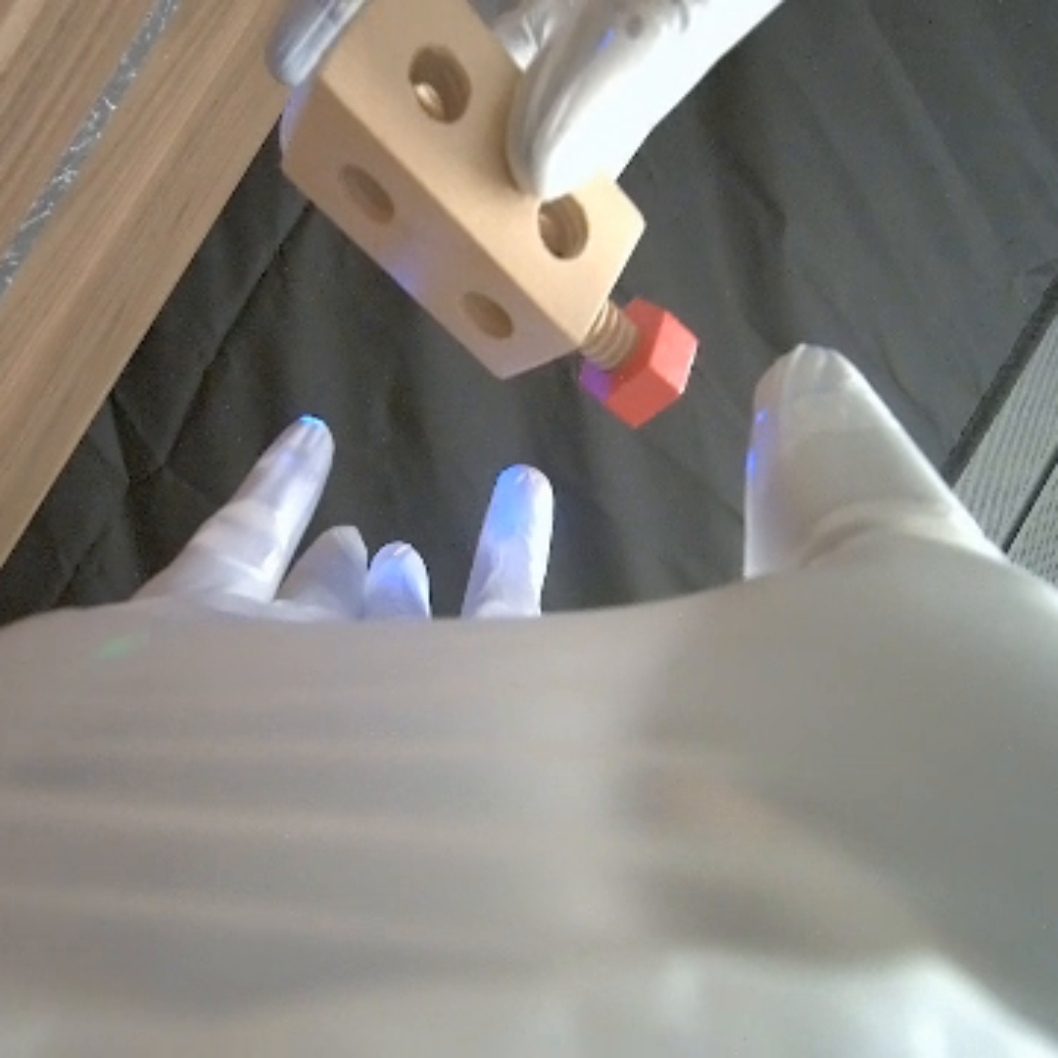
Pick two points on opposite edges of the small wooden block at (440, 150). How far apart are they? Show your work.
Actual size ≈ 5.7 cm
Edge pixels: (336, 51), (602, 304)
Size in the image = √((602 − 336)² + (304 − 51)²) = 367 px
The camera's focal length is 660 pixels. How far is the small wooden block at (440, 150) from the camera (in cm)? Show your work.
Depth = focal length × actual size ÷ size in the image = 660 × 5.7 ÷ 367 = 10.3 cm
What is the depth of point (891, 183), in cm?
72.3
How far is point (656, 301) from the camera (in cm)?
66.5
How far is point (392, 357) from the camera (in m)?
0.597
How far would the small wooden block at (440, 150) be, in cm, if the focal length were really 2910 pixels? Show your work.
Depth = focal length × actual size ÷ size in the image = 2910 × 5.7 ÷ 367 = 45.2 cm
